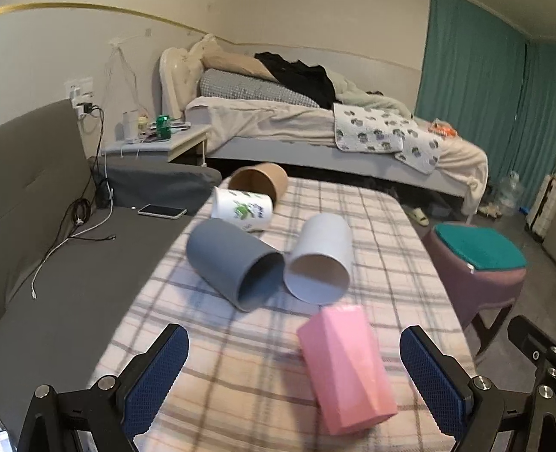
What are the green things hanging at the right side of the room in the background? curtains
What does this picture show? Several cups in different colours lie or stand on a checked surface between two dark gripper fingers, with a bed, a stool and green curtains behind them.
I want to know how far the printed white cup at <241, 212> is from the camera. It's 36.6 cm away.
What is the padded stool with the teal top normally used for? sitting on
